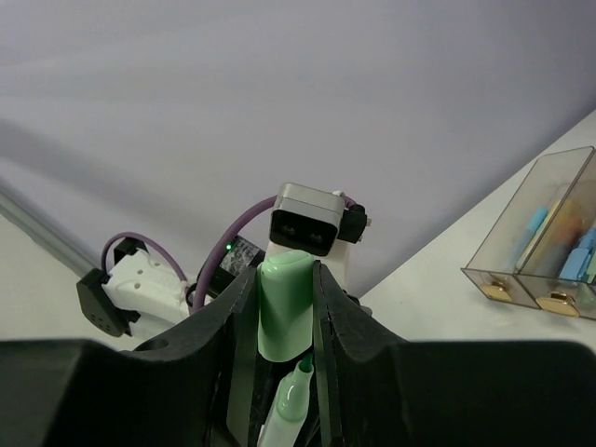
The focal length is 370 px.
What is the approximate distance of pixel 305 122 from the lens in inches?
25.89

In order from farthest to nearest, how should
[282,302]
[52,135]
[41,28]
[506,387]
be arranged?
[52,135], [41,28], [282,302], [506,387]

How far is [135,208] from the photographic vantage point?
683 millimetres

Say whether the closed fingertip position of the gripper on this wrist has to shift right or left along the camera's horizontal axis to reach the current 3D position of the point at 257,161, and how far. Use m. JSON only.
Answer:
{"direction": "left", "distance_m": 0.073}

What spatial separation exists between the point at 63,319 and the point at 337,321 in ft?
2.562

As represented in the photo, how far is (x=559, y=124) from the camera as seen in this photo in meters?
0.660

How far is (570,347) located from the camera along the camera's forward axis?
0.110ft

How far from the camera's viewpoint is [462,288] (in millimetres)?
559

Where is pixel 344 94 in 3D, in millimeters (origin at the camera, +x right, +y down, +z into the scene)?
(77, -230, 641)

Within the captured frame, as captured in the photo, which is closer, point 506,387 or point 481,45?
point 506,387

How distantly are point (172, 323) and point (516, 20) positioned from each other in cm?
70.8

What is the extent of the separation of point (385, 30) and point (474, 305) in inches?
18.09

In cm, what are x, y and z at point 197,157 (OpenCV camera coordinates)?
(-18.5, -12.4, 66.8)

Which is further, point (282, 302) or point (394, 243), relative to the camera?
point (394, 243)

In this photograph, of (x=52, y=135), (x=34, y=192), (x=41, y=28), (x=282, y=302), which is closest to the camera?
(x=282, y=302)

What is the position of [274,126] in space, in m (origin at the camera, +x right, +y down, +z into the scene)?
(-0.046, -0.179, 0.659)

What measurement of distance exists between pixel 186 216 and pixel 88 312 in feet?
0.914

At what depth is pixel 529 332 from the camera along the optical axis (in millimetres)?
423

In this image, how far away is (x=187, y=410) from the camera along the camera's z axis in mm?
57

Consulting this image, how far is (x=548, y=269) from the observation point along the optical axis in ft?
1.469

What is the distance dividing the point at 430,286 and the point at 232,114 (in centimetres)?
45.2

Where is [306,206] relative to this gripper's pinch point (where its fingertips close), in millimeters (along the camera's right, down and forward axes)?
(9, -31, 71)

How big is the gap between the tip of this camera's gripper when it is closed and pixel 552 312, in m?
0.405

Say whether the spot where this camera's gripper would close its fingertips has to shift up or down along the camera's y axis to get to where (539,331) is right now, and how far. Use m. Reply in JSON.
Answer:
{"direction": "down", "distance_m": 0.101}

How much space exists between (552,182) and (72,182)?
78.8 centimetres

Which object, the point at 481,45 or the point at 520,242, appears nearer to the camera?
the point at 520,242

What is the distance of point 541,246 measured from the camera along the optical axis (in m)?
0.469
